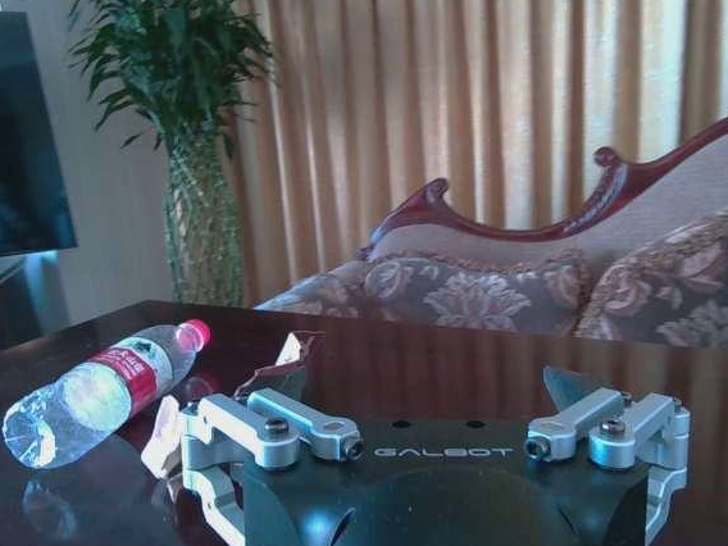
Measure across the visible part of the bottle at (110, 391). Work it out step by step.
Actual size ≈ 5.8 cm
Edges: (91, 359), (128, 421)
Size in the image = sqrt((128 - 91)^2 + (421 - 359)^2) = 72 px
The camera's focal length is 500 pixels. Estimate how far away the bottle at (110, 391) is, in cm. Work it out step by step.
Distance from the camera = focal length * actual size / size in the image = 500 * 5.8 / 72 = 40.3 cm
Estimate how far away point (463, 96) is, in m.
2.226
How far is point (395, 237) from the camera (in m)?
1.824
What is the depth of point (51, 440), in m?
0.350
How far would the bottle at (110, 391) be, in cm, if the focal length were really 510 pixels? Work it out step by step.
Distance from the camera = focal length * actual size / size in the image = 510 * 5.8 / 72 = 41.1 cm
